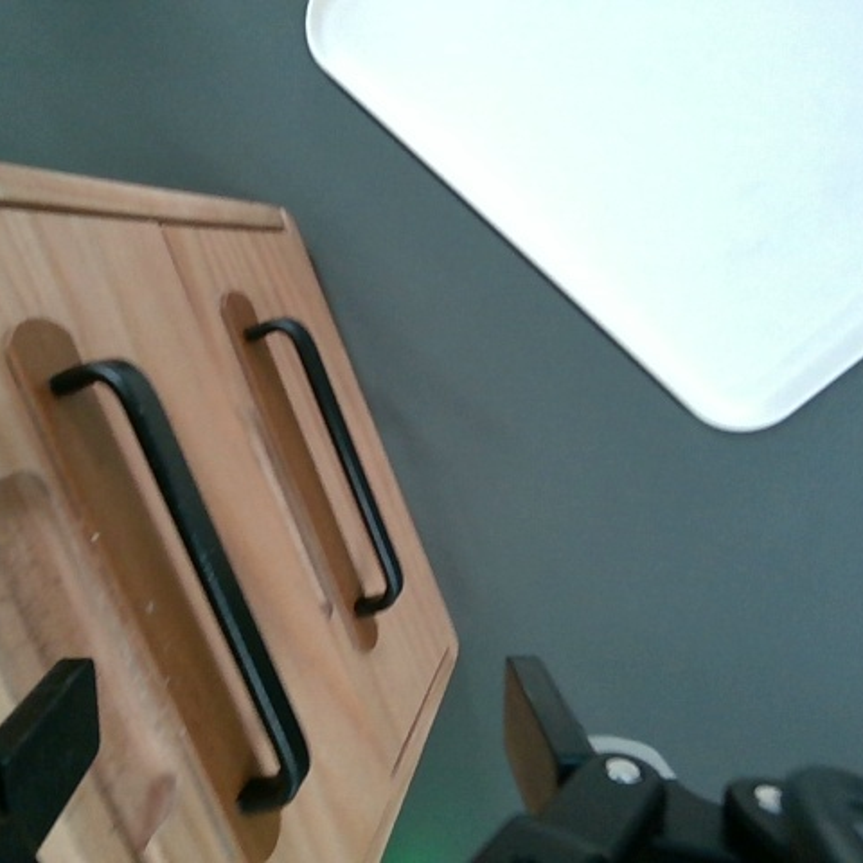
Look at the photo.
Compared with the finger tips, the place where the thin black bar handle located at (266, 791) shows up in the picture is lower.
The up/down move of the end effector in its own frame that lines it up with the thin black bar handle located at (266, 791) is 8.5cm down.
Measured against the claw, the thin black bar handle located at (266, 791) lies left.
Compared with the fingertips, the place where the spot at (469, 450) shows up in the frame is higher.
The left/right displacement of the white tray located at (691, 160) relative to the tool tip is 20.6cm right.
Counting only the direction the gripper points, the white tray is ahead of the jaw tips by 25.4cm.
